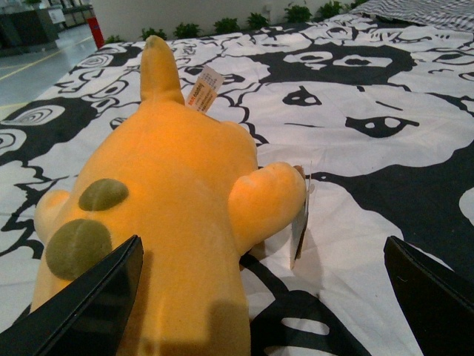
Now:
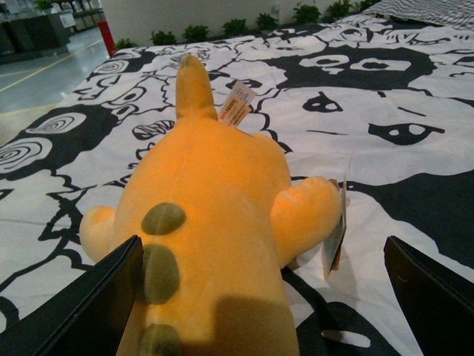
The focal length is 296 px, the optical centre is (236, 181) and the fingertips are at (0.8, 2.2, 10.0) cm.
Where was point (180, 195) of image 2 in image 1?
[127, 173]
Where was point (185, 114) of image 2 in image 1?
[149, 97]
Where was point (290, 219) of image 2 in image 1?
[249, 203]
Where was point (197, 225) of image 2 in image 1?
[139, 203]
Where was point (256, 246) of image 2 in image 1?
[207, 228]
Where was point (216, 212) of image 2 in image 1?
[163, 191]
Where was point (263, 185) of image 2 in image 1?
[222, 168]
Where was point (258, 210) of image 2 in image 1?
[213, 193]
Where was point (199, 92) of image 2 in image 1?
[164, 74]
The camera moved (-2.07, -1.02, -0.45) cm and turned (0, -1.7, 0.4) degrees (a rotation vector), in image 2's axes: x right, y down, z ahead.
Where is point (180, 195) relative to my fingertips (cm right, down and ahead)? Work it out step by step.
In image 1: (127, 173)
Lens distortion: small
With the camera's turn undone = (127, 173) rotated by (0, 1.7, -0.4) degrees = (137, 174)
Shift in x = 137 − 180 = -43 px
Pixels from centre = 137 − 236 = -99 px
Depth = (focal length × move right − pixels from centre × move ahead) ÷ shift = (296 × (-2.07) − (-99) × (-0.45)) ÷ (-43) = (-612.72 − 44.55) ÷ (-43) = -657.27 ÷ (-43) = 15.3 cm
Right of the camera = (x − centre x) × depth ÷ focal length = (180 − 236) × 15.3 ÷ 296 = -2.9 cm
Down from the camera = (y − centre y) × depth ÷ focal length = (195 − 181) × 15.3 ÷ 296 = 0.7 cm
From the fingertips = (right, down, depth) − fingertips = (-2.9, 0.7, 15.3) − (0.8, 2.2, 10.0) = (-3.7, -1.5, 5.3) cm
Between the fingers? no
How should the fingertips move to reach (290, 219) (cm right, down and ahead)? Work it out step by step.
In image 1: (249, 203)
Lens distortion: small
With the camera's turn undone = (249, 203) rotated by (0, 1.7, -0.4) degrees = (258, 203)
Shift in x = 258 − 290 = -32 px
Pixels from centre = 258 − 236 = 22 px
Depth = (focal length × move right − pixels from centre × move ahead) ÷ shift = (296 × (-2.07) − 22 × (-0.45)) ÷ (-32) = (-612.72 − (-9.9)) ÷ (-32) = -602.82 ÷ (-32) = 18.8 cm
Right of the camera = (x − centre x) × depth ÷ focal length = (290 − 236) × 18.8 ÷ 296 = 3.4 cm
Down from the camera = (y − centre y) × depth ÷ focal length = (219 − 181) × 18.8 ÷ 296 = 2.4 cm
From the fingertips = (right, down, depth) − fingertips = (3.4, 2.4, 18.8) − (0.8, 2.2, 10.0) = (2.6, 0.2, 8.8) cm
Between the fingers? no
